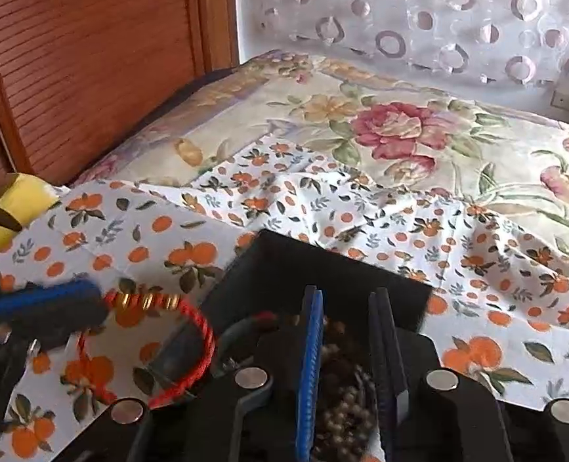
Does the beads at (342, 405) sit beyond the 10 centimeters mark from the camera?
yep
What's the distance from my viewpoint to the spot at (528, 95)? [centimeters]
~159.4 centimeters
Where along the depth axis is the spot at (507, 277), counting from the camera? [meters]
~0.587 meters
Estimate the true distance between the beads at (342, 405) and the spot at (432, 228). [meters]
~0.563 meters
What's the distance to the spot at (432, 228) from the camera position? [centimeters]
~71.4 centimeters
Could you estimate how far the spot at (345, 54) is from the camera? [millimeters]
~1943 millimeters
